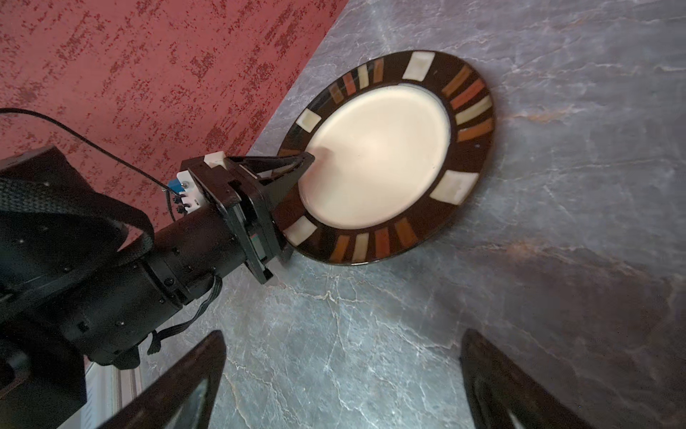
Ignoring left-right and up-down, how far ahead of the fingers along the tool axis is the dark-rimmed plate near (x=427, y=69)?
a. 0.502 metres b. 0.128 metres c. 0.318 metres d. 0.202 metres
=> d
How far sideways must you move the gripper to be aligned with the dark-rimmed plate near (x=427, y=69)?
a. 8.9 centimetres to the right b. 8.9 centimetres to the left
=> a
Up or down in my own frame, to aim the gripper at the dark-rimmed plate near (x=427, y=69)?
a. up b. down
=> a
